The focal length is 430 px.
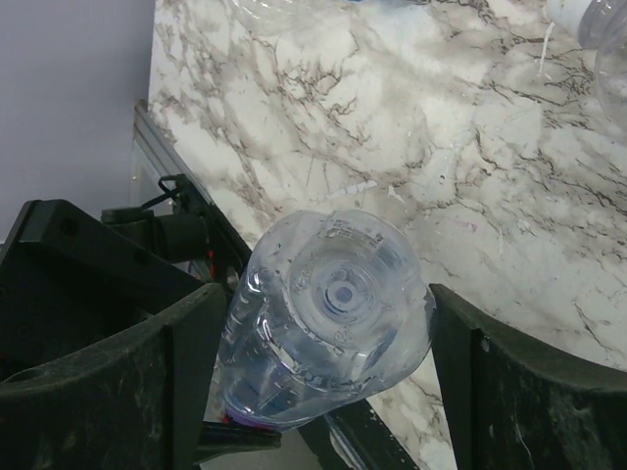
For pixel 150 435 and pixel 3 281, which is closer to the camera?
pixel 150 435

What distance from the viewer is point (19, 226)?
0.174m

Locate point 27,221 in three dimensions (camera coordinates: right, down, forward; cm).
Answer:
(-11.3, -0.5, 17.5)

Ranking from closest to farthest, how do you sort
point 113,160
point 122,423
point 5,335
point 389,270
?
1. point 122,423
2. point 389,270
3. point 5,335
4. point 113,160

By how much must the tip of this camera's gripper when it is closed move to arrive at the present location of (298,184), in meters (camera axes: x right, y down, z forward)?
(-0.017, -0.066, 0.249)

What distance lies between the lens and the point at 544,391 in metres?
0.061

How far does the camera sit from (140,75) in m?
0.682

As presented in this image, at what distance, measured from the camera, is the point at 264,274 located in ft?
0.452

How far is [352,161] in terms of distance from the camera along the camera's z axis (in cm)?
33.8

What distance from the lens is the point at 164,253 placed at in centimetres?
51.2

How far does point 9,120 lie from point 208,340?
663 millimetres

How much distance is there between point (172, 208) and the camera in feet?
2.029

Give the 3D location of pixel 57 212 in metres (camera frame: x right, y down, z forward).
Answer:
(-0.102, -0.009, 0.176)

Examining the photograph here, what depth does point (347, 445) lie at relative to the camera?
40.2 centimetres

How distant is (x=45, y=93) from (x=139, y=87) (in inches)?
5.05

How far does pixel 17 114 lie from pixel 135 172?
0.615 ft

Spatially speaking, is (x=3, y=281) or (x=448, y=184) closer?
(x=3, y=281)

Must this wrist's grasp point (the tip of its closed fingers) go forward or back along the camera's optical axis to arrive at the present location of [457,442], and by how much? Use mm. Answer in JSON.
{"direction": "back", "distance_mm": 40}

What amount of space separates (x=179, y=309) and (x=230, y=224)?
41.0 cm

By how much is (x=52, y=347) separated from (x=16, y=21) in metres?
0.564

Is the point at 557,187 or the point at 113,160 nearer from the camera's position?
the point at 557,187

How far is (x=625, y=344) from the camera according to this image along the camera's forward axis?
202 mm

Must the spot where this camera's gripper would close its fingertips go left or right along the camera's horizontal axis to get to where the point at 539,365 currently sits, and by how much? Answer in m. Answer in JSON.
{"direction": "right", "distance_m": 0.036}

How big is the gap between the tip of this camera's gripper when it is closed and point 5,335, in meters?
0.120

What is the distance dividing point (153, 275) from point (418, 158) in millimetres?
184

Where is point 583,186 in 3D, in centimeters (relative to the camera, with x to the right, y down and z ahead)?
(13.8, -2.5, 20.7)

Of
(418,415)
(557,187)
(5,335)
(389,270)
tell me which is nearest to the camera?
(389,270)
